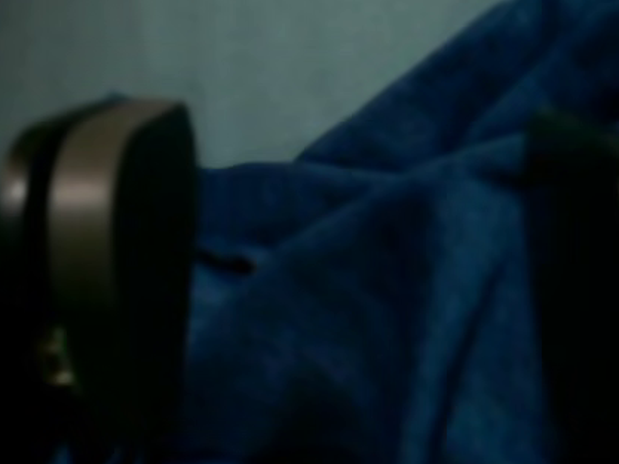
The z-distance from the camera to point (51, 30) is 49.8 centimeters.
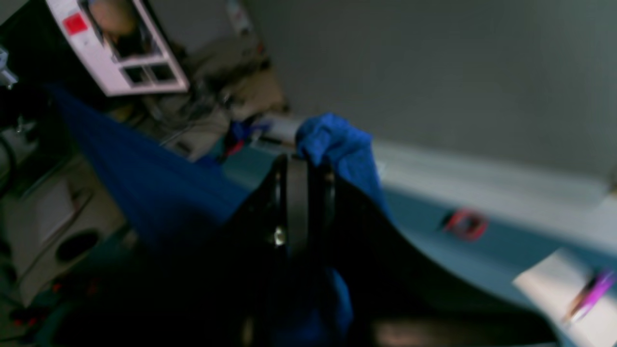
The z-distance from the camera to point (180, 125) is 93.3 centimeters.
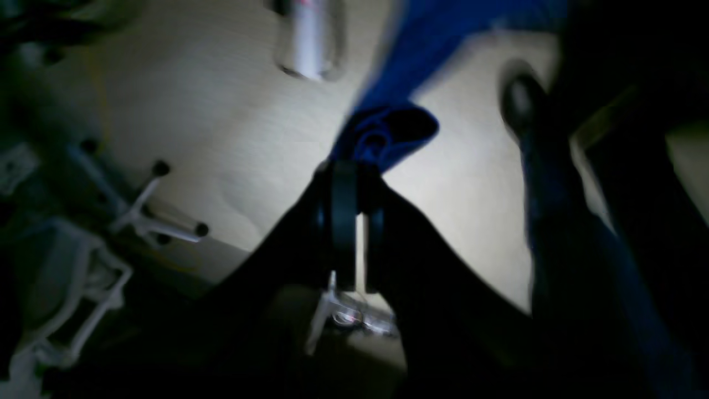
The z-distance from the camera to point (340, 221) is 9.1 centimeters.
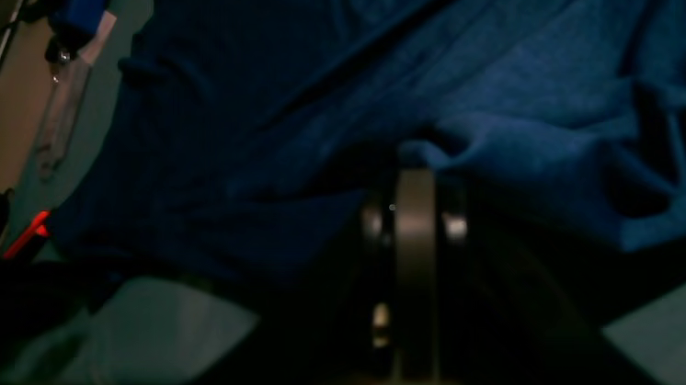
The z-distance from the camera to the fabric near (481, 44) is 26.7 centimeters.
